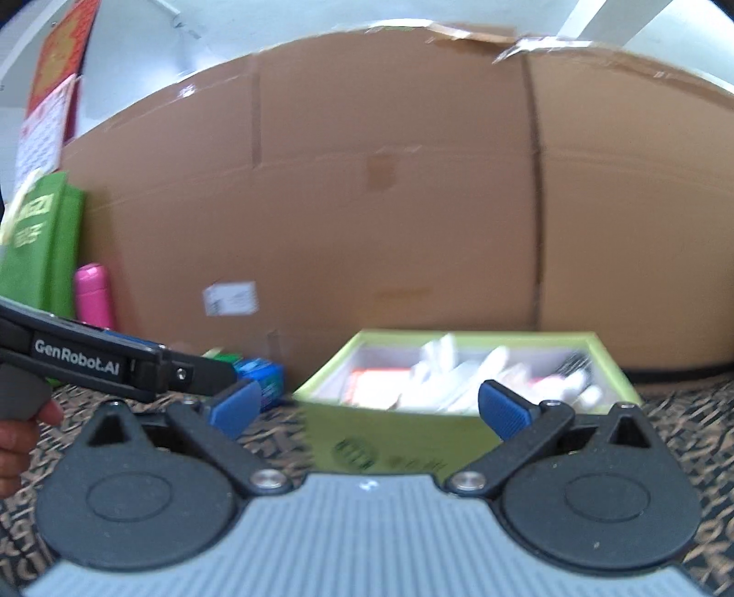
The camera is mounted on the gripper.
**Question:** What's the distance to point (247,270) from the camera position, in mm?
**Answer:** Point (247,270) sits about 426 millimetres away.

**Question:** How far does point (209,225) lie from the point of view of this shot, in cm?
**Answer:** Close to 42.3 centimetres.

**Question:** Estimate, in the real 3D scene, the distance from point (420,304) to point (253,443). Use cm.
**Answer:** I'd say 24.7 centimetres.

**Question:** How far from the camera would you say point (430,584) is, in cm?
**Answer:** Close to 3.2 centimetres.

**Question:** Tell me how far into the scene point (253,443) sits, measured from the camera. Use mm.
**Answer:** The camera is 334 millimetres from point (253,443).

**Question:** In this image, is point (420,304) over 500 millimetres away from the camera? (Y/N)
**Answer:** N.

